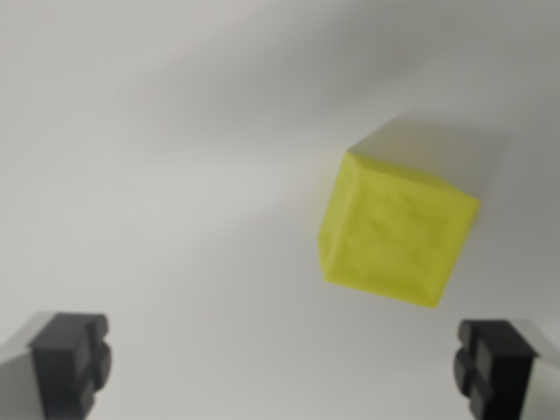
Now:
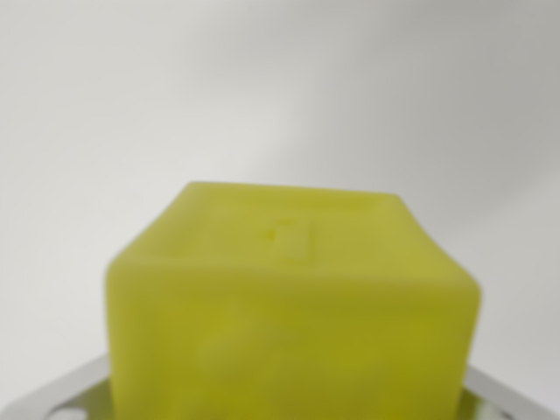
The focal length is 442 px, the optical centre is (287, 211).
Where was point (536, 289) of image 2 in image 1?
out of view
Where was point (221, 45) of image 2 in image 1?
[310, 43]
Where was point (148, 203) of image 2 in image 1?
[147, 244]
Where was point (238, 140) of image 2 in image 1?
[300, 183]
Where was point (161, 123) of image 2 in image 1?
[193, 137]
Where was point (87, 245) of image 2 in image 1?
[46, 285]
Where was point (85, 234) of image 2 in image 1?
[45, 269]
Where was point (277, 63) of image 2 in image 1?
[386, 87]
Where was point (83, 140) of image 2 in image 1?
[71, 137]
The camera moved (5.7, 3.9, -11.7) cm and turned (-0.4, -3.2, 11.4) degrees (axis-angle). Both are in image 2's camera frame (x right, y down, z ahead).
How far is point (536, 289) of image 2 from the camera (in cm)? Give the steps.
Match in image 1: out of view, so can't triangulate
Depth by eye ≈ 39.5 cm
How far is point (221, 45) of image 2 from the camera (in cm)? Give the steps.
Match in image 1: (310, 43)
Lens distortion: small
Without the rotation = (310, 43) rotated by (0.4, 3.2, -11.4) degrees = (301, 35)
Disparity in x = 301 - 221 = 80 px
Pixels from centre = 301 - 287 = 14 px
Depth = (focal length * move right - pixels from centre * move ahead) / disparity = (442 * 5.7 - 14 * (-11.7)) / 80 = (2519.4 - (-163.8)) / 80 = 2683.2 / 80 = 33.5 cm
